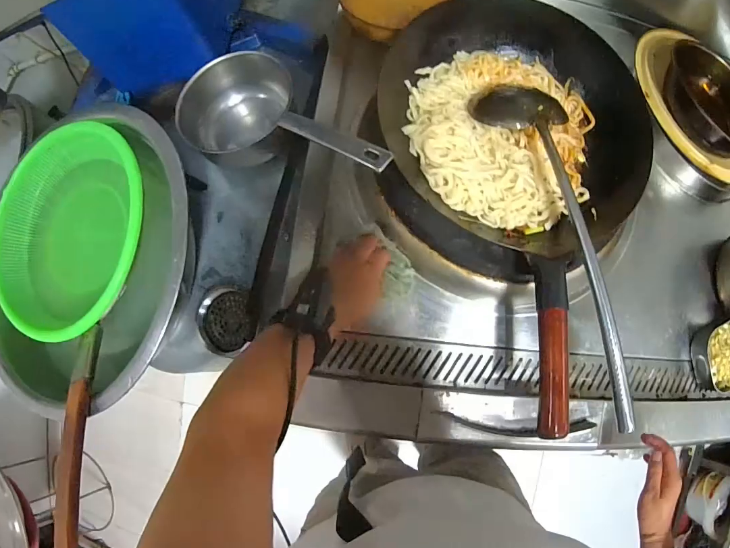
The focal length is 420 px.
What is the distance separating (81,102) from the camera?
2.017 feet

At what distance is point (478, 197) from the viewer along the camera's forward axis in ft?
1.567

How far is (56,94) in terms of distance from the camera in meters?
1.109

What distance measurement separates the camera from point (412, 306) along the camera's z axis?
54.0 centimetres

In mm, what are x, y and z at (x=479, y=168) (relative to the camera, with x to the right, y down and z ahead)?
(138, -129, 481)

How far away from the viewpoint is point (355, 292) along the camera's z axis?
0.523 meters

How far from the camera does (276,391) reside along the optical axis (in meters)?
0.323

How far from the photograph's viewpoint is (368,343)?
54.7cm

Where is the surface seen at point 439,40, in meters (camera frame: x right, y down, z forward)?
(0.106, -0.330, 0.515)

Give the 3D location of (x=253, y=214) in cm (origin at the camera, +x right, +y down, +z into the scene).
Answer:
(-15.5, -8.3, 56.3)

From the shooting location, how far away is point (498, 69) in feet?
1.642

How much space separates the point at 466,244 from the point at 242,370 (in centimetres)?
29.7

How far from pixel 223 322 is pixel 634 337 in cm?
57.6

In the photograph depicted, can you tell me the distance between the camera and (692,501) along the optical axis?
3.065ft

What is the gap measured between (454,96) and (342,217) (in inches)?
8.88

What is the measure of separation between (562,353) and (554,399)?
0.049m
